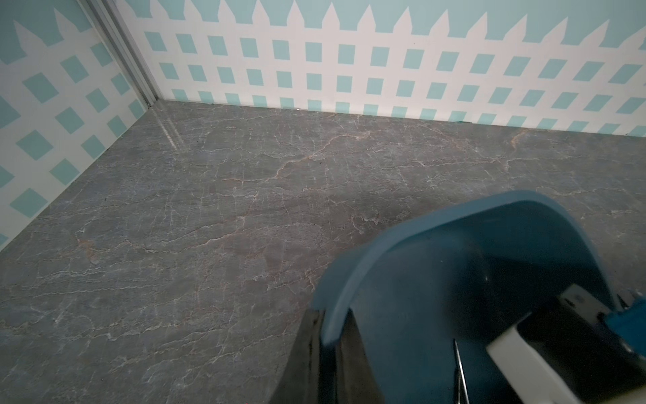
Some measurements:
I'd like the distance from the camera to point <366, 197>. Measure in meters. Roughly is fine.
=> About 0.31 meters.
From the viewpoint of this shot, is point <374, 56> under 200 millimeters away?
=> No
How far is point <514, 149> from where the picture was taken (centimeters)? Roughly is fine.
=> I'd say 38 centimeters.
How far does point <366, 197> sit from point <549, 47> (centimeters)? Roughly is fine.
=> About 38 centimeters apart.
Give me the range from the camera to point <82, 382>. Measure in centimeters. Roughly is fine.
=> 19 centimeters from the camera.
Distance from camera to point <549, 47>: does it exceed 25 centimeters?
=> Yes
